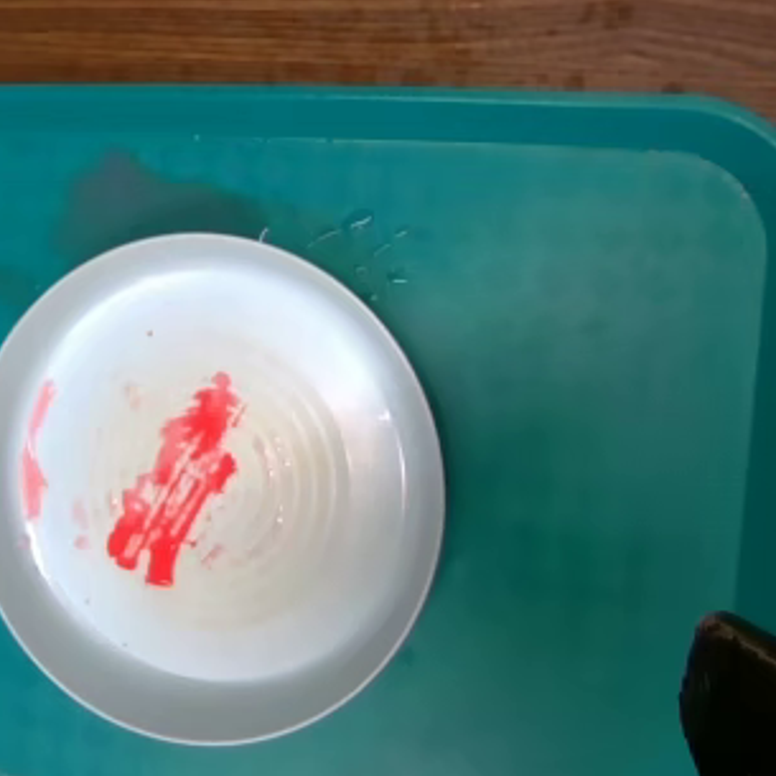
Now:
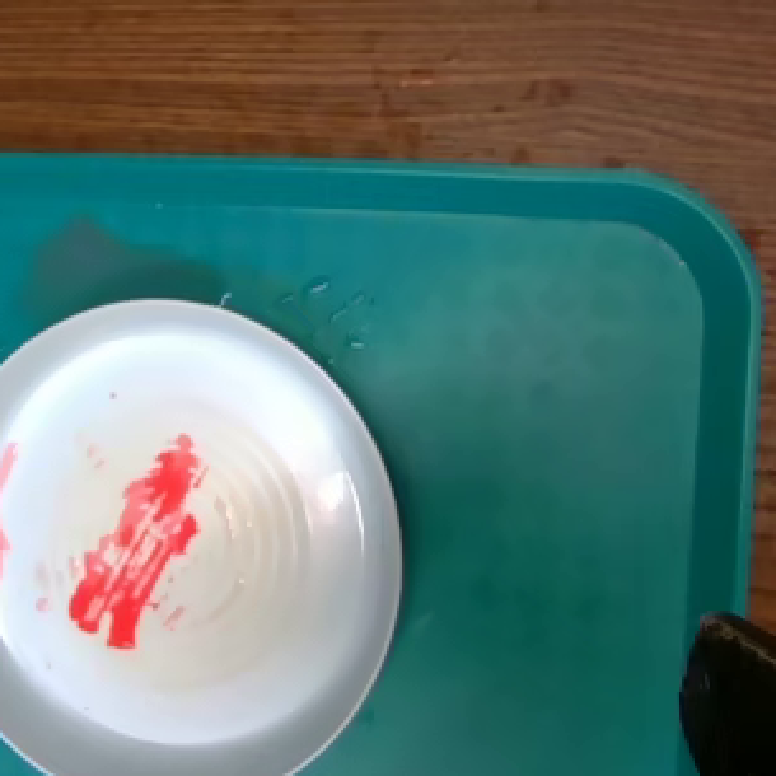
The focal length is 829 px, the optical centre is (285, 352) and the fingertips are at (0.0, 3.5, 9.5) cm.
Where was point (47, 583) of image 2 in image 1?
[85, 521]
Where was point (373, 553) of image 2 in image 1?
[414, 496]
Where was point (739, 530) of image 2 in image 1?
out of view
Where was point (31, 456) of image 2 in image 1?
[68, 394]
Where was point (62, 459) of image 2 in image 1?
[99, 397]
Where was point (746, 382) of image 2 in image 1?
out of view
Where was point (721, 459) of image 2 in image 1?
out of view
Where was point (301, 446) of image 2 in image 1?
[341, 385]
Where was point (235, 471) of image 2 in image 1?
[273, 410]
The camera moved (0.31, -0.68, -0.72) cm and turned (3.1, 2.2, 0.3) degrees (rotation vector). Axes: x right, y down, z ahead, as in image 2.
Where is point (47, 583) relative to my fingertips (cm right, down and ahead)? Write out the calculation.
Same point in image 1: (85, 521)
Lens distortion: small
Without the rotation = (85, 521) rotated by (-3.1, -2.2, -0.3) degrees = (49, 571)
Parallax in y = 571 − 583 = -12 px
Pixels from centre = 571 − 352 = 219 px
Depth = (focal length × move down − pixels from centre × move ahead) ÷ parallax = (829 × (-0.68) − 219 × (-0.72)) ÷ (-12) = (-563.72 − (-157.68)) ÷ (-12) = -406.04 ÷ (-12) = 33.8 cm
Right of the camera = (x − centre x) × depth ÷ focal length = (47 − 285) × 33.8 ÷ 829 = -9.7 cm
Down from the camera = (y − centre y) × depth ÷ focal length = (583 − 352) × 33.8 ÷ 829 = 9.4 cm
From the fingertips = (right, down, depth) − fingertips = (-9.7, 9.4, 33.8) − (0.0, 3.5, 9.5) = (-9.7, 5.9, 24.3) cm
Between the fingers? no
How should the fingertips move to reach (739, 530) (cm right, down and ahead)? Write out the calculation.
Same point in image 1: out of view, so can't triangulate
Estimated depth ≈ 26.8 cm
Right of the camera = (x − centre x) × depth ÷ focal length = (739 − 285) × 26.8 ÷ 829 = 14.7 cm
Down from the camera = (y − centre y) × depth ÷ focal length = (530 − 352) × 26.8 ÷ 829 = 5.8 cm
From the fingertips = (right, down, depth) − fingertips = (14.7, 5.8, 26.8) − (0.0, 3.5, 9.5) = (14.7, 2.3, 17.3) cm
Between the fingers? no
